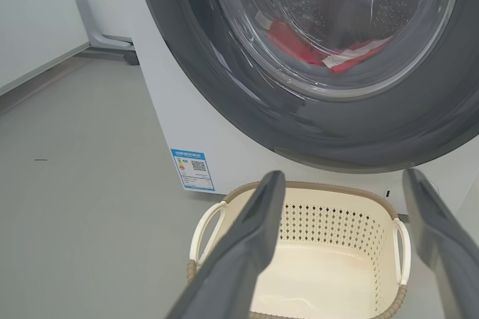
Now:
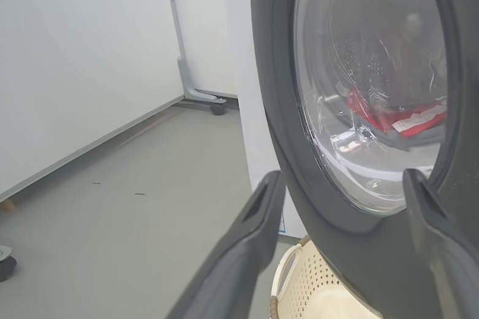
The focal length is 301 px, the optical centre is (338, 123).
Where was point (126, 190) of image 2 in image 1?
[22, 156]
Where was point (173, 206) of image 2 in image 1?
[80, 171]
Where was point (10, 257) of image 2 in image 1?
out of view
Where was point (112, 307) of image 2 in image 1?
[10, 290]
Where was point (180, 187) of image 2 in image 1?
[89, 149]
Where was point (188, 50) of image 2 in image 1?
out of view
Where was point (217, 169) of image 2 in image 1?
[135, 126]
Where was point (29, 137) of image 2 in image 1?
out of view
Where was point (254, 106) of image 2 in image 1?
[153, 44]
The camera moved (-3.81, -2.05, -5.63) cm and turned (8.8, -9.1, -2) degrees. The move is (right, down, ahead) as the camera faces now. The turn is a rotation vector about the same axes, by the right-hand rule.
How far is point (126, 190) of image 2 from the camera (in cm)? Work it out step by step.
Same point in image 1: (22, 156)
Lens distortion: too large to triangulate
Depth by eye: about 72.8 cm
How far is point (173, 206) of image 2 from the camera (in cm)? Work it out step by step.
Same point in image 1: (80, 171)
Lens distortion: too large to triangulate
Depth by eye: about 69.0 cm
